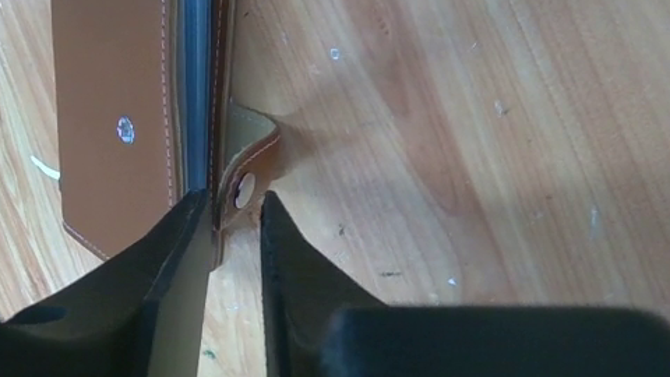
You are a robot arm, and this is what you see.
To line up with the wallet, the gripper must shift left.
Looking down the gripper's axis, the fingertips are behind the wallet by 0.023 m.
